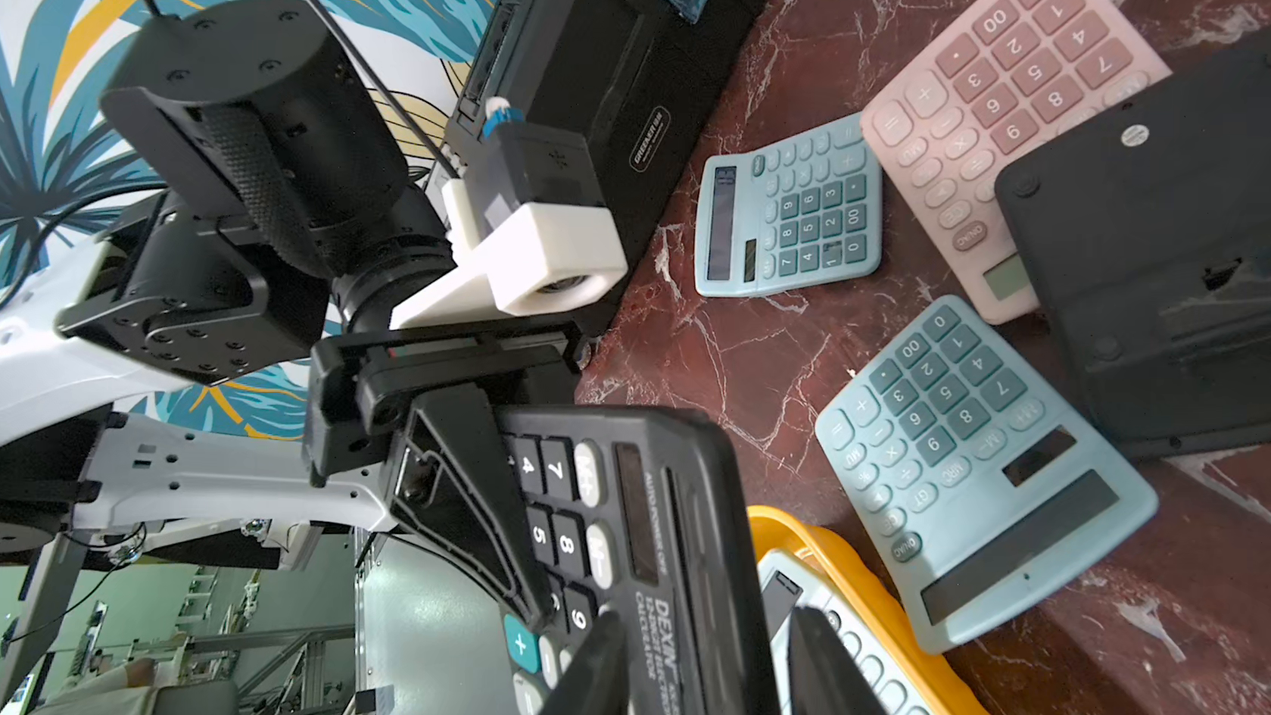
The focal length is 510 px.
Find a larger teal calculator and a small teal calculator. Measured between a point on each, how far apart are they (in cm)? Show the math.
Larger teal calculator: pixel (978, 469), depth ~ 25.6 cm
Small teal calculator: pixel (789, 217), depth ~ 38.8 cm
Difference across the image ~ 16.4 cm
Depth difference = 38.8 - 25.6 = 13.2 cm
Straight-line distance = sqrt(difference across the image**2 + depth difference**2) = sqrt(16.4**2 + 13.2**2) = 21.1 cm
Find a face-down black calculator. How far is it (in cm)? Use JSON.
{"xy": [1229, 240], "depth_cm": 19.7}
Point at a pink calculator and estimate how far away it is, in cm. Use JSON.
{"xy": [1001, 99], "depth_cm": 26.8}
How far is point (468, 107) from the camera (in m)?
0.51
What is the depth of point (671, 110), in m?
0.49
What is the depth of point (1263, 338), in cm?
18.8
